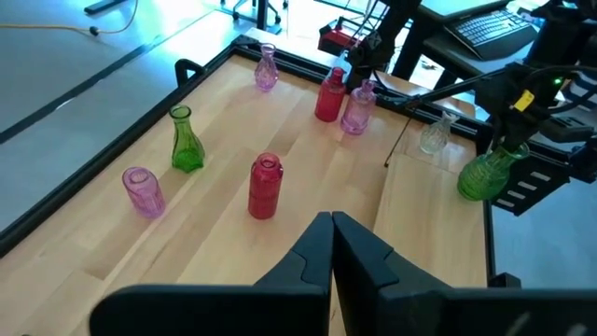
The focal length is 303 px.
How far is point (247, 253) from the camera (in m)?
0.501
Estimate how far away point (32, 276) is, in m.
0.427
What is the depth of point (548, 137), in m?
0.401
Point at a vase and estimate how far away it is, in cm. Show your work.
Pixel: (483, 176)
Opposite edges: (479, 155), (506, 183)
Span in the image = √((506 − 479)² + (183 − 155)²) = 39 px
Real span ≈ 6.4 cm
Depth = focal length × real span ÷ span in the image = 303 × 6.4 ÷ 39 = 49.7 cm
